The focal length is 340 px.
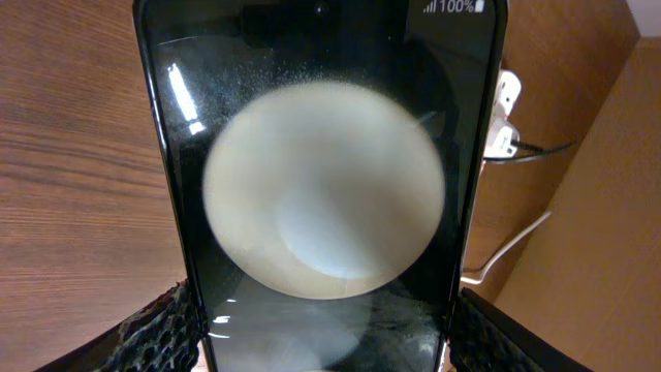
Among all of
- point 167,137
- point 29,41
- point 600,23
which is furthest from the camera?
point 600,23

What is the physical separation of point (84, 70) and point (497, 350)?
24.6 cm

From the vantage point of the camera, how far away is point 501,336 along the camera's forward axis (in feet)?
0.229

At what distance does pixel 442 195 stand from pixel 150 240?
0.250m

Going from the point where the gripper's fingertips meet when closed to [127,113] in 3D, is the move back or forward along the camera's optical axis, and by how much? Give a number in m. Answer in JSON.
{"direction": "forward", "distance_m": 0.123}

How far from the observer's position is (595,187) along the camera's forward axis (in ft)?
2.116

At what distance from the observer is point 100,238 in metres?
0.239

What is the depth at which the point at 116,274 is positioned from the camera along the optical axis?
0.255 m

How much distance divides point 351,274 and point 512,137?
0.373 meters

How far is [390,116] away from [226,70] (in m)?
0.035

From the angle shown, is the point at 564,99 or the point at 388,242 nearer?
the point at 388,242

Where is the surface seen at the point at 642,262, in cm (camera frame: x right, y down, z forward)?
(54.1, 13.2, 57.6)

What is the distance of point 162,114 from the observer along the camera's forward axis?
71mm

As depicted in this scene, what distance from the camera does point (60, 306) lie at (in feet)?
0.794

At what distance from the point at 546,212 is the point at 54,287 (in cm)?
80.3

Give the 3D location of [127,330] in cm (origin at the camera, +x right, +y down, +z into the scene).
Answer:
(-4.0, 2.8, 6.6)

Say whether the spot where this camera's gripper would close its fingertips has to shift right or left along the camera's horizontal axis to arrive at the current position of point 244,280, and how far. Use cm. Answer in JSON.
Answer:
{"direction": "left", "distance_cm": 2.2}

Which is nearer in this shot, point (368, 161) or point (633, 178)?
point (368, 161)

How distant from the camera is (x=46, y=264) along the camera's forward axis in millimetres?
227

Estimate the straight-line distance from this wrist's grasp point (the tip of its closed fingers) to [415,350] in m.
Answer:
0.030

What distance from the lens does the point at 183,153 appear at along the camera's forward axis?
0.074 metres

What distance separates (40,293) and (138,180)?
103 mm

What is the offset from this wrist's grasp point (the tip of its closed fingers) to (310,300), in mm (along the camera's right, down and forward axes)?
(-5, -3, -6)

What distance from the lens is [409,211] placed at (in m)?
0.079

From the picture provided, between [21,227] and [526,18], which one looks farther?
[526,18]

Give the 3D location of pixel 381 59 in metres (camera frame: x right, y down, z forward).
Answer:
(0.010, -0.025, 0.067)

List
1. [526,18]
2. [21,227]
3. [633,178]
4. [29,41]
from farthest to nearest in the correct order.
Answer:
[633,178], [526,18], [21,227], [29,41]
